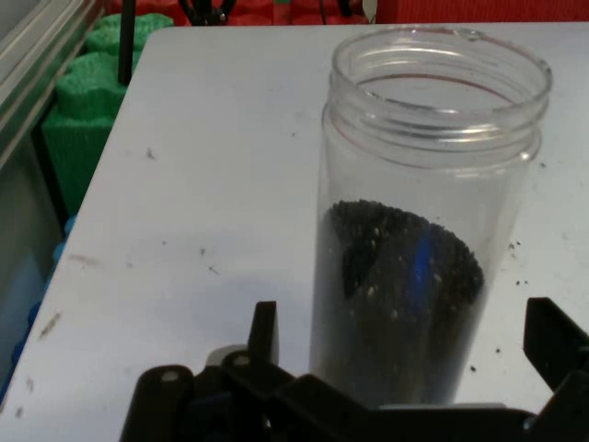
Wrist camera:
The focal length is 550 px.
(1) At which pixel can you see the lidless upright jar, and how far away, in millimetres?
Solution: 419,230, 162 millimeters
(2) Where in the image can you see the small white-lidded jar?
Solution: I can't answer that: there isn't a small white-lidded jar in the photo.
